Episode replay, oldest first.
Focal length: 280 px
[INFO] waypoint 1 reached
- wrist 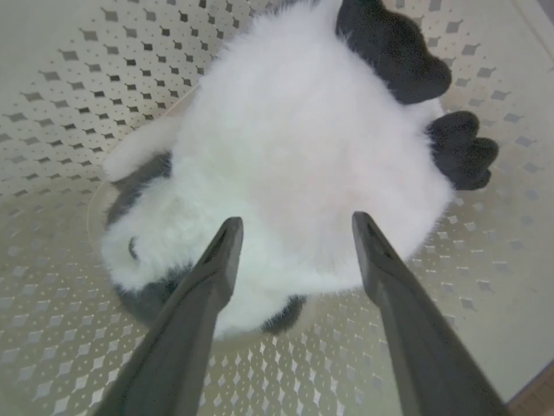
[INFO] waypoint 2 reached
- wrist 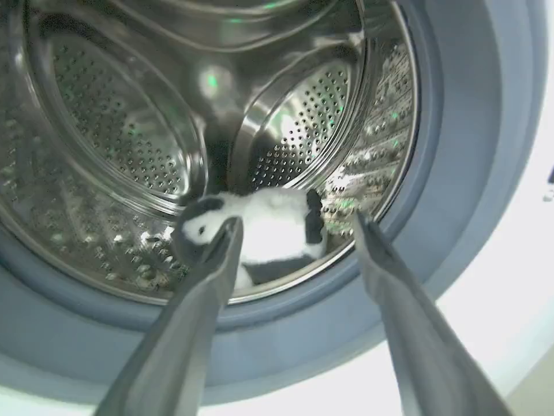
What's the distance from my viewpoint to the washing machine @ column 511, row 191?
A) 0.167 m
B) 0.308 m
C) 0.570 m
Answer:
A)
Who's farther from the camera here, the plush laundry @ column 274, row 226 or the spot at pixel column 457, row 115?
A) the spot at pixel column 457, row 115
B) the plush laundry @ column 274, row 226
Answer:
B)
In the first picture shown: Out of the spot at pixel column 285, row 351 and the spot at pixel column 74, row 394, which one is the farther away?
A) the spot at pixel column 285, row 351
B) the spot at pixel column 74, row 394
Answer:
A)
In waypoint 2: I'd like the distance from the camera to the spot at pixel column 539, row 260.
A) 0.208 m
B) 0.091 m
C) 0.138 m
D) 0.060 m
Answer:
A)
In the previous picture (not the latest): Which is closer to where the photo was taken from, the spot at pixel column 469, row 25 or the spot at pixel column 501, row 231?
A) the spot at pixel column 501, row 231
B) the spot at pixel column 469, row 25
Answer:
B)
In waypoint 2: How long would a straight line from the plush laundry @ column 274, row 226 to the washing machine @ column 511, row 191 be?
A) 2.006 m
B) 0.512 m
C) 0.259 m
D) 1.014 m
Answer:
C)
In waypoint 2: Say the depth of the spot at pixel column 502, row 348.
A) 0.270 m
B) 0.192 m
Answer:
A)
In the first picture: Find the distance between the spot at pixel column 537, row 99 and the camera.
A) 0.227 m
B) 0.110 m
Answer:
B)
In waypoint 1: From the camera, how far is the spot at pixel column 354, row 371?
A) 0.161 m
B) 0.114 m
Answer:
A)
